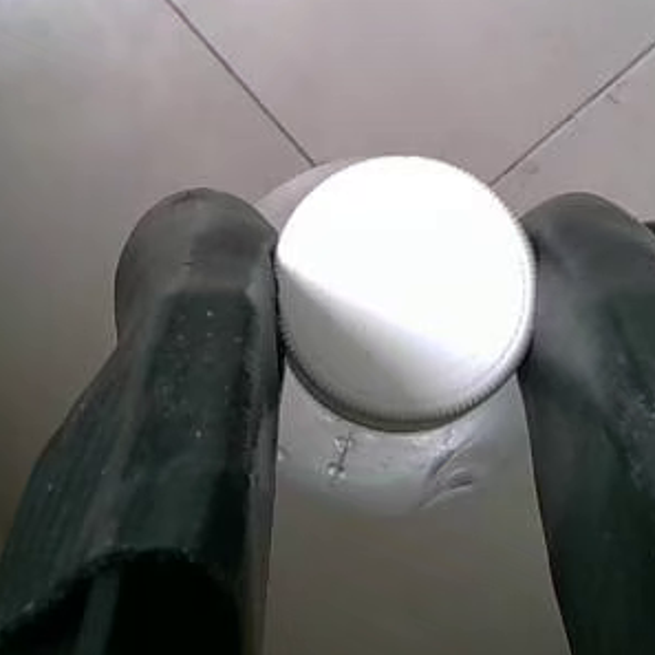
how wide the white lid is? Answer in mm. 25 mm
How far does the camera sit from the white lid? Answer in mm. 88 mm
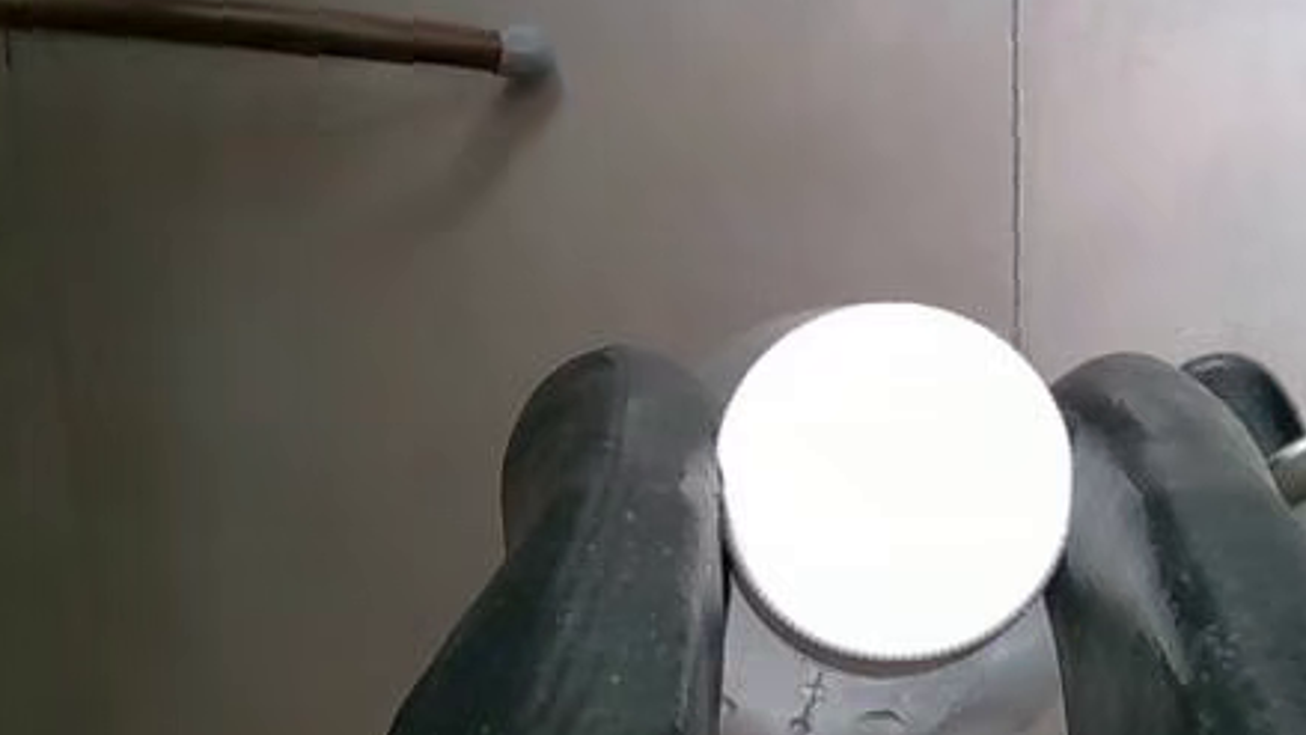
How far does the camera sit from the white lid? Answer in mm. 90 mm
